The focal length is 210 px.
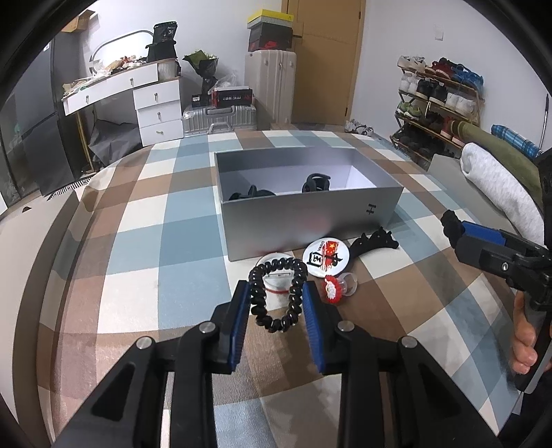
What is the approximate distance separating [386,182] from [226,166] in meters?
0.181

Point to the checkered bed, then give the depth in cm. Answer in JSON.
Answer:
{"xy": [138, 241], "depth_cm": 19.4}

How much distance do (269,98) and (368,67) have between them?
50.68 inches

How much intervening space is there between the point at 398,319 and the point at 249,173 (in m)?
0.217

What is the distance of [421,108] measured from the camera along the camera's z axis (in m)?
1.096

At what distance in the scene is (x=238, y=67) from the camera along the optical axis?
1.385 meters

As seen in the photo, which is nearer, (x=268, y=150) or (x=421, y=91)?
(x=268, y=150)

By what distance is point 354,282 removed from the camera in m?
0.171

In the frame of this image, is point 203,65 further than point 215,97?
Yes

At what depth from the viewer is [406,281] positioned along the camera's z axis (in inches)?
7.15

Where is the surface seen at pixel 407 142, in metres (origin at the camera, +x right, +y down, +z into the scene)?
(1.006, -0.711, 1.283)

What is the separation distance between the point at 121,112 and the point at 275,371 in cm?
216.0

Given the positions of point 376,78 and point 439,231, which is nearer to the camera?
point 439,231

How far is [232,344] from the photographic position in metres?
0.072

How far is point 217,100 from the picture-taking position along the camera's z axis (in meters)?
1.059

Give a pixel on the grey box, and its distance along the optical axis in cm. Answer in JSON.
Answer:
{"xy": [310, 224], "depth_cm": 18.6}

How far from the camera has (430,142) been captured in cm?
116.5

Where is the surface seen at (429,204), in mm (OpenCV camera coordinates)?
(266, -54, 296)

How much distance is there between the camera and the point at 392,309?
0.159m

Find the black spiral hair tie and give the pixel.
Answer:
[279, 296]
